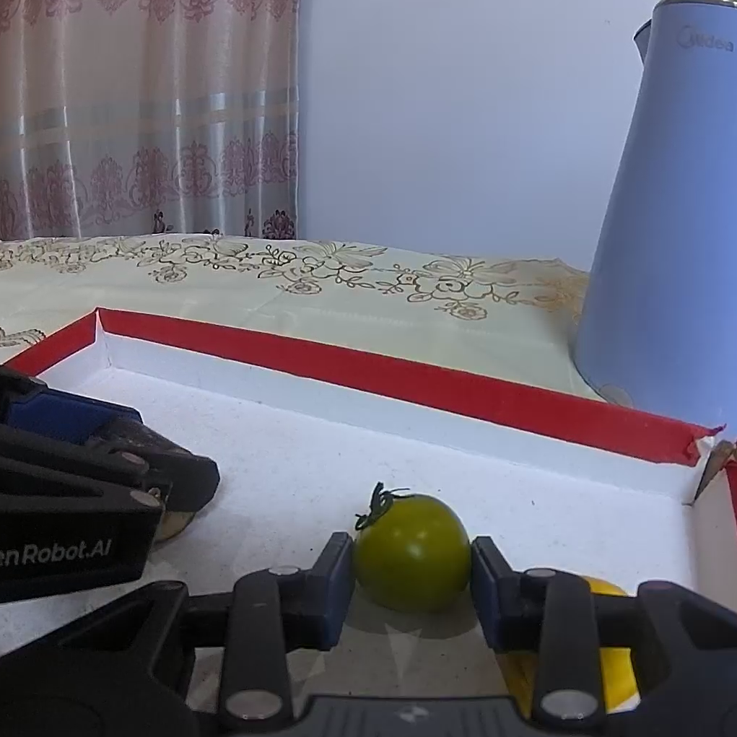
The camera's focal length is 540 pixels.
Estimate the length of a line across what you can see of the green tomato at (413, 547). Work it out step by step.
Real span ≈ 3.2 cm
Edges: (397, 611), (427, 494)
Span in the image = √((427 - 397)² + (611 - 494)²) = 121 px
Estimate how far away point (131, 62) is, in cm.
75.1
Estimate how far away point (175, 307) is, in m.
0.347
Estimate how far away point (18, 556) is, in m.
0.070
